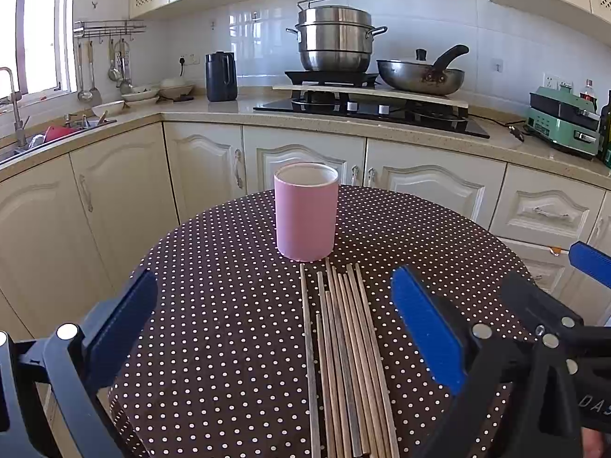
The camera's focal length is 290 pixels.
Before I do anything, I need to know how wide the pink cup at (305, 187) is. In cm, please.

7.7 cm

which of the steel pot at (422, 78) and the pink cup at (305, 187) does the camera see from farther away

the steel pot

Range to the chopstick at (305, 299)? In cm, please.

30.4 cm

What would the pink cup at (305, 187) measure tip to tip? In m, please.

0.135 m

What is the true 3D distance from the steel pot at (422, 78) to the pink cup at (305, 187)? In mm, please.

662 mm

